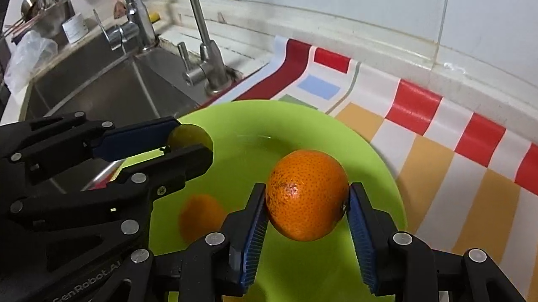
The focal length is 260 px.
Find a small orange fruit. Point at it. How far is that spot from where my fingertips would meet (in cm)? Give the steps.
Where the fingertips would meet: at (310, 192), depth ≈ 12.9 cm
Small orange fruit: at (307, 185), depth ≈ 9.9 cm
Forward = object depth - fingertip depth = 9.9 - 12.9 = -3.0 cm
Right of the fingertips ≈ -0.1 cm
Down from the fingertips ≈ -1.1 cm
Total distance = √(forward² + right² + down²) = √((-3.0)² + (-0.1)² + (-1.1)²) = 3.2 cm
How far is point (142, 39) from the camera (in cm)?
42.1
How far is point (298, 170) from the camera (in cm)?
10.3
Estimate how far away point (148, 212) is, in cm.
8.5
